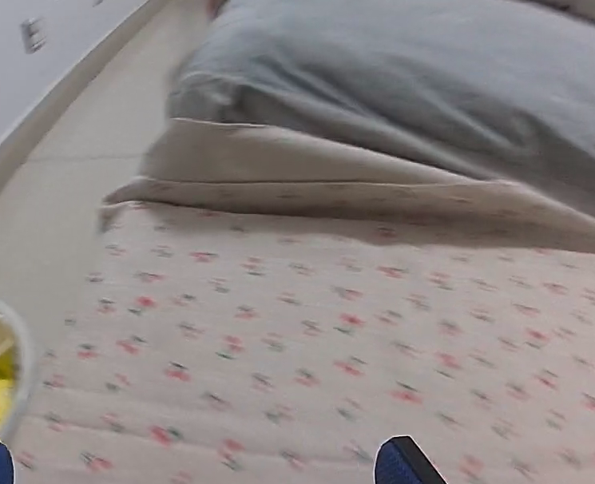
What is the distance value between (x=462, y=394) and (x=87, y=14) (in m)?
1.599

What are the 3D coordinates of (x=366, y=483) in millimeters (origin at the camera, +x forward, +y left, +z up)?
(253, -44, -133)

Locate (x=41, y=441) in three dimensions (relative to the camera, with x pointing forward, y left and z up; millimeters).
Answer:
(248, 151, -118)

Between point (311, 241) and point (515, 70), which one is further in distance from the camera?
point (515, 70)

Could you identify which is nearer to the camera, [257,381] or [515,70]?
[257,381]

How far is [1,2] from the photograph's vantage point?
93.3 centimetres

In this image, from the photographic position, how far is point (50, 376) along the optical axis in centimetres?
28.5

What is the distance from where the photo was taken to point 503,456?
268 mm

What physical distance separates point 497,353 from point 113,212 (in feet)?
1.133

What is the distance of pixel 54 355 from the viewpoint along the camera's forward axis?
29.9 cm

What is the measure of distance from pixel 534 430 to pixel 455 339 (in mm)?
87

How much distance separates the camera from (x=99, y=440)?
0.256 m

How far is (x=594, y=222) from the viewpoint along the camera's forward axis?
41.3cm

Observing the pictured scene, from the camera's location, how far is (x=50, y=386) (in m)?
0.280

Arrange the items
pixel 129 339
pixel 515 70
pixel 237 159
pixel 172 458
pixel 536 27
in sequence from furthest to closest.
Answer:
pixel 536 27 → pixel 515 70 → pixel 237 159 → pixel 129 339 → pixel 172 458

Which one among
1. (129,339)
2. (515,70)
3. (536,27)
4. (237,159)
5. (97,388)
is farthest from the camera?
(536,27)

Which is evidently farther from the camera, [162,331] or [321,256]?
[321,256]

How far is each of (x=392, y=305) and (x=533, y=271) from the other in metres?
0.144

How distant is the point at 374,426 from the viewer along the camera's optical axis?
28.1 centimetres

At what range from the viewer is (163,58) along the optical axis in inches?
62.79

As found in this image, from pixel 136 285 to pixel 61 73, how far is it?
1.199m

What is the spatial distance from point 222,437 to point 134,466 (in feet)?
0.178

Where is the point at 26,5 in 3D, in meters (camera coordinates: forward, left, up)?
(1.039, 0.657, 0.650)
